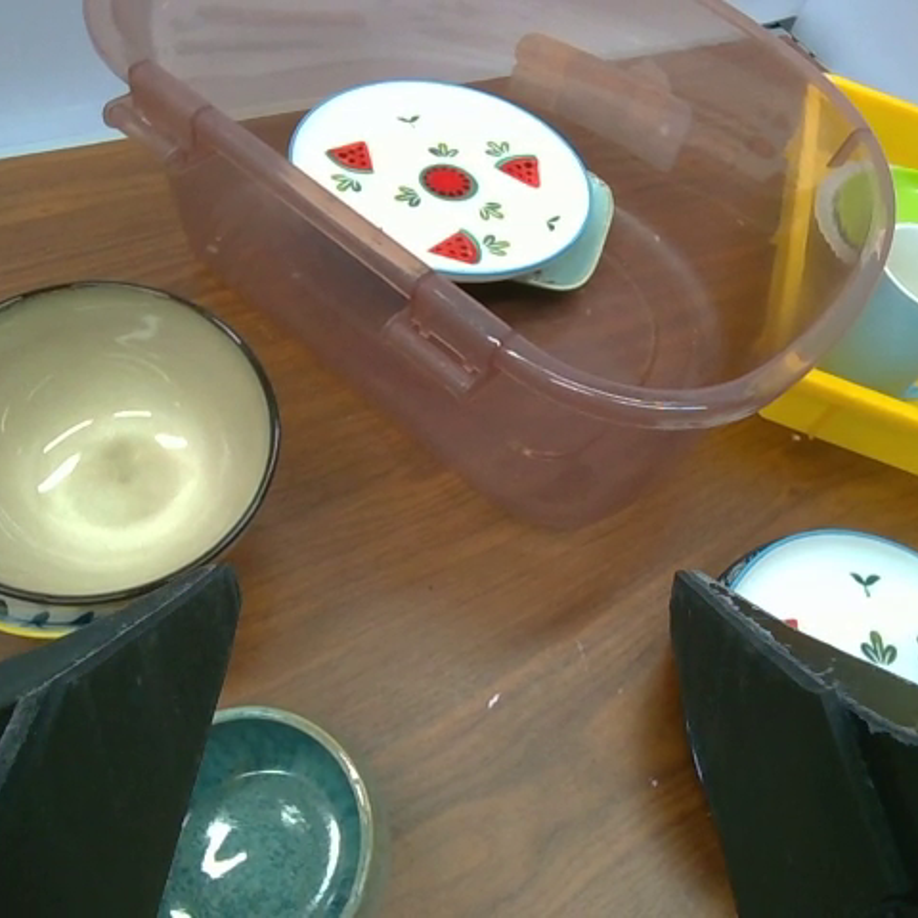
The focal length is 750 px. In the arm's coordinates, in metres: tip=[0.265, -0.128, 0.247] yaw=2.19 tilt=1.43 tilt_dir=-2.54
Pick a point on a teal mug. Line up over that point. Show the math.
Teal mug: pixel (261, 832)
Spot straight below the gripper: (396, 797)
Gap right in the picture ~ -0.056 m
Gap up in the picture ~ -0.019 m
Picture right, in the arm's axes = (cos(yaw), sin(yaw)) = (cos(2.19), sin(2.19)) = (-0.580, 0.814)
Picture up, in the arm's axes = (-sin(yaw), cos(yaw)) = (-0.814, -0.580)
Move = gap right * picture right + gap up * picture up = -0.056 * (-0.580, 0.814) + (-0.019) * (-0.814, -0.580) = (0.048, -0.035) m
Target = tip + move = (0.265, -0.128) + (0.048, -0.035) = (0.313, -0.163) m
Distance to move = sqrt(0.048**2 + (-0.035)**2) = 0.059 m
Lined up to begin with (within 0.02 m)? 0.059 >= 0.02, so no
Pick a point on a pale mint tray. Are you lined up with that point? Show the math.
Pale mint tray: pixel (570, 259)
Spot straight below the gripper: (396, 797)
Gap right in the picture ~ 0.095 m
Gap up in the picture ~ 0.334 m
Picture right, in the arm's axes = (cos(yaw), sin(yaw)) = (cos(2.19), sin(2.19)) = (-0.580, 0.814)
Picture up, in the arm's axes = (-sin(yaw), cos(yaw)) = (-0.814, -0.580)
Move = gap right * picture right + gap up * picture up = 0.095 * (-0.580, 0.814) + 0.334 * (-0.814, -0.580) = (-0.327, -0.116) m
Target = tip + move = (0.265, -0.128) + (-0.327, -0.116) = (-0.062, -0.244) m
Distance to move = sqrt((-0.327)**2 + (-0.116)**2) = 0.347 m
Lined up (within 0.02 m)? 0.347 >= 0.02, so no
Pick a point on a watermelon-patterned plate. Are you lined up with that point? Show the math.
Watermelon-patterned plate: pixel (442, 176)
Spot straight below the gripper: (396, 797)
Gap right in the picture ~ 0.005 m
Gap up in the picture ~ 0.391 m
Picture right, in the arm's axes = (cos(yaw), sin(yaw)) = (cos(2.19), sin(2.19)) = (-0.580, 0.814)
Picture up, in the arm's axes = (-sin(yaw), cos(yaw)) = (-0.814, -0.580)
Move = gap right * picture right + gap up * picture up = 0.005 * (-0.580, 0.814) + 0.391 * (-0.814, -0.580) = (-0.321, -0.223) m
Target = tip + move = (0.265, -0.128) + (-0.321, -0.223) = (-0.056, -0.351) m
Distance to move = sqrt((-0.321)**2 + (-0.223)**2) = 0.391 m
Lined up (within 0.02 m)? 0.391 >= 0.02, so no
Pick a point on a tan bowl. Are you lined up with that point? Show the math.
Tan bowl: pixel (83, 440)
Spot straight below the gripper: (396, 797)
Gap right in the picture ~ -0.143 m
Gap up in the picture ~ 0.119 m
Picture right, in the arm's axes = (cos(yaw), sin(yaw)) = (cos(2.19), sin(2.19)) = (-0.580, 0.814)
Picture up, in the arm's axes = (-sin(yaw), cos(yaw)) = (-0.814, -0.580)
Move = gap right * picture right + gap up * picture up = -0.143 * (-0.580, 0.814) + 0.119 * (-0.814, -0.580) = (-0.014, -0.185) m
Target = tip + move = (0.265, -0.128) + (-0.014, -0.185) = (0.251, -0.313) m
Distance to move = sqrt((-0.014)**2 + (-0.185)**2) = 0.186 m
Lined up (within 0.02 m)? 0.186 >= 0.02, so no
